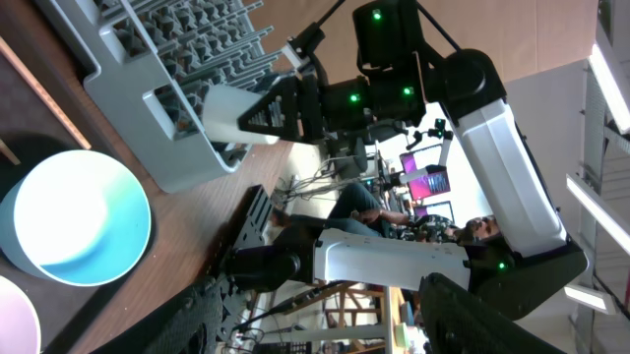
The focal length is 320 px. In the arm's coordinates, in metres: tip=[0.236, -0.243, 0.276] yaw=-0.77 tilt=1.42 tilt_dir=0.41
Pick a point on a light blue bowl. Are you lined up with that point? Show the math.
Light blue bowl: at (75, 212)
Spot straight below the gripper: left of the image
Error right in the image ≈ 0.065 m
Error up in the image ≈ 0.133 m
Image right, in the arm's axes = (cos(yaw), sin(yaw)) = (cos(-0.77), sin(-0.77)) = (0.718, -0.696)
Image up, in the arm's axes = (-sin(yaw), cos(yaw)) = (0.696, 0.718)
Move = error right · image right + error up · image up = 0.065 · (0.718, -0.696) + 0.133 · (0.696, 0.718) = (0.139, 0.050) m
New position = tip + move = (0.236, -0.243) + (0.139, 0.050) = (0.375, -0.193) m
Distance to move = √(0.139² + 0.050²) = 0.148 m
Lined up (within 0.02 m)? 0.148 ≥ 0.02, so no
